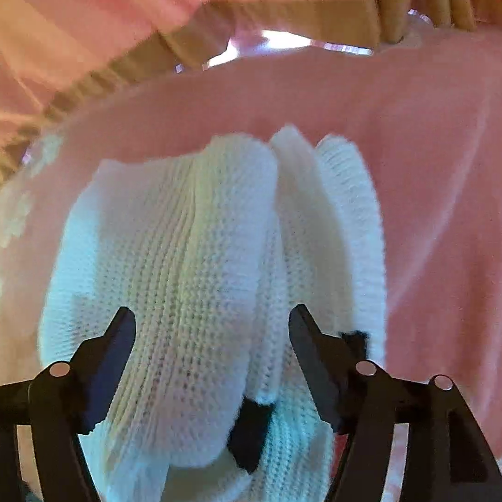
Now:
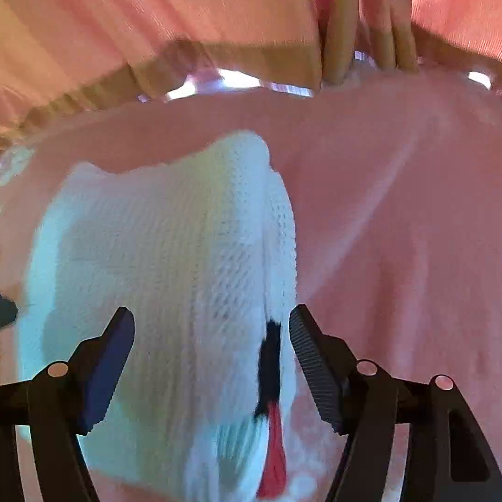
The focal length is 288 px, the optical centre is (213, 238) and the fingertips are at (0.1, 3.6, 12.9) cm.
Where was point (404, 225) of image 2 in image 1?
[494, 206]
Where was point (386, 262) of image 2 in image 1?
[478, 249]
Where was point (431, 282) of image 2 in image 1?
out of view
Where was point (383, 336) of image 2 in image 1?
[474, 335]
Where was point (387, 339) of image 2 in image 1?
[478, 339]
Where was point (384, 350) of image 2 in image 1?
[475, 351]
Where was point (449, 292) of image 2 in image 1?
out of view
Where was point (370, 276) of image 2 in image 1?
[462, 265]
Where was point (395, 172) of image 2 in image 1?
[472, 142]
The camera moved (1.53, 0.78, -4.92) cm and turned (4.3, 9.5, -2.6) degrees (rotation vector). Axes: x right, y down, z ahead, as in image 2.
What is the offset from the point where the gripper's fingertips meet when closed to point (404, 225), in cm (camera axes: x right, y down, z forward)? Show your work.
Same point in image 1: (494, 206)
Lens distortion: too large to triangulate
Depth ~ 24.3 cm
Right of the camera ~ 19.4 cm
Down from the camera ~ -1.4 cm
Offset = (right, down, depth) - fingertips = (19.4, -1.4, 24.3) - (0.1, 3.6, 12.9) = (19.3, -5.0, 11.4) cm
If I closed now, would that point be between the fingertips? no
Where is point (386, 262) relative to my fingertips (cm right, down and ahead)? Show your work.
Same point in image 1: (478, 249)
Lens distortion: too large to triangulate
Depth ~ 23.5 cm
Right of the camera ~ 16.4 cm
Down from the camera ~ 2.2 cm
Offset = (right, down, depth) - fingertips = (16.4, 2.2, 23.5) - (0.1, 3.6, 12.9) = (16.3, -1.4, 10.6) cm
If I closed now, would that point be between the fingertips? no
